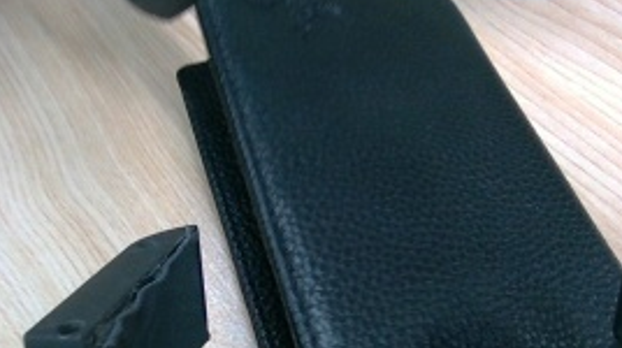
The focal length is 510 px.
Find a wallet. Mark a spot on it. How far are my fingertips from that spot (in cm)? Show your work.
Where the fingertips would meet: pixel (405, 247), depth: about 11.2 cm
Wallet: pixel (430, 270), depth: about 9.6 cm
Ahead = object depth - fingertip depth = 9.6 - 11.2 = -1.6 cm
Right of the fingertips: about 0.3 cm
Down from the fingertips: about 0.3 cm
Total distance = sqrt(ahead^2 + right^2 + down^2) = sqrt((-1.6)^2 + 0.3^2 + 0.3^2) = 1.7 cm
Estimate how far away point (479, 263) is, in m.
0.099
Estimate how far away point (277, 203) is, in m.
0.094
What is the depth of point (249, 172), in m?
0.098
